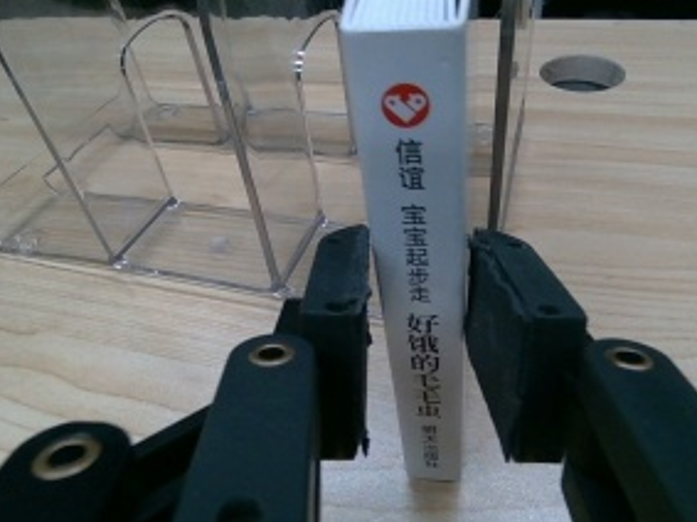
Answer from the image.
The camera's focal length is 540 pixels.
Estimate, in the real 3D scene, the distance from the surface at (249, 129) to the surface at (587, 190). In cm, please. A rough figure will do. Around 16 cm.
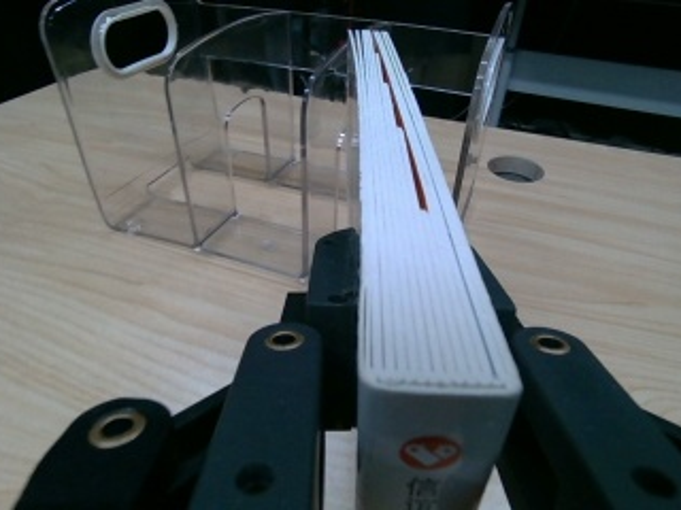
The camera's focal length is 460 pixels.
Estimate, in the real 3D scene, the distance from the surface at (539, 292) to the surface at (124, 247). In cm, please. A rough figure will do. Around 28 cm.
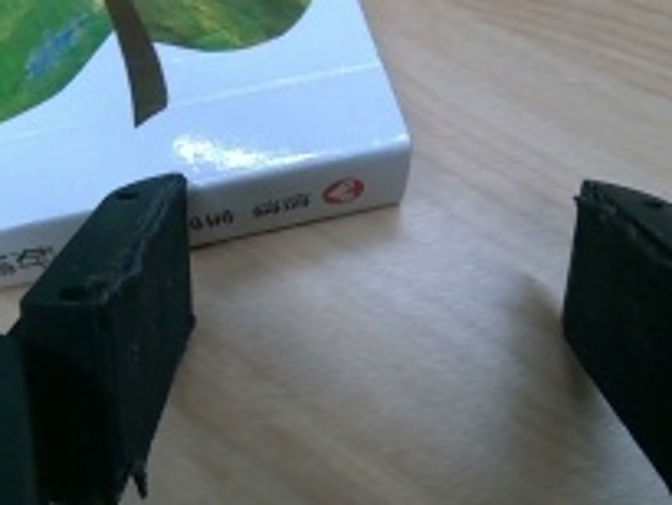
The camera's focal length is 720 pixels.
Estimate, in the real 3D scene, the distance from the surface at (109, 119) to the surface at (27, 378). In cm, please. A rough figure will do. Around 6 cm.
